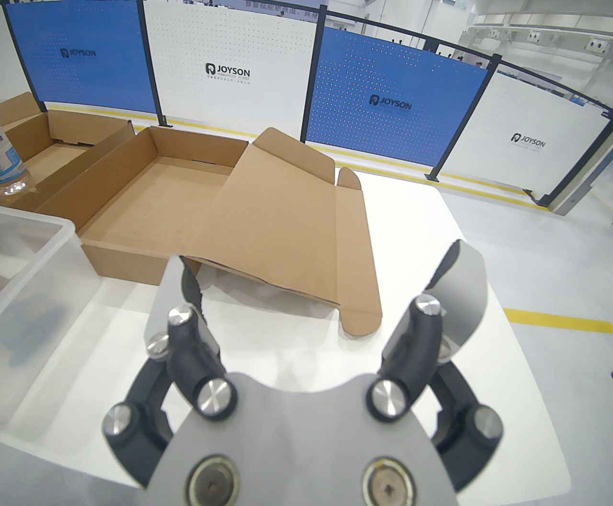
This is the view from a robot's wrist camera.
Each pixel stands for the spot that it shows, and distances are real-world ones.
How far is pixel column 171, row 96 away from pixel column 545, row 321? Reply in plain English.
=> Measured in 3D, the distance from pixel column 171, row 96 to pixel column 545, row 321 is 3.54 m.
From the camera, how far is pixel column 317, row 161? Reply in plain English.
=> From the viewpoint of this photo, pixel column 317, row 161 is 0.50 m away.
Which sits further from the lens, pixel column 286, row 212 or pixel column 236, row 325? Reply in plain English.
=> Between pixel column 236, row 325 and pixel column 286, row 212, the one lying at greater depth is pixel column 286, row 212.
Can you tell how far pixel column 550, row 144 is from the camera? Reply in plain English.
=> The camera is separated from pixel column 550, row 144 by 2.06 m.
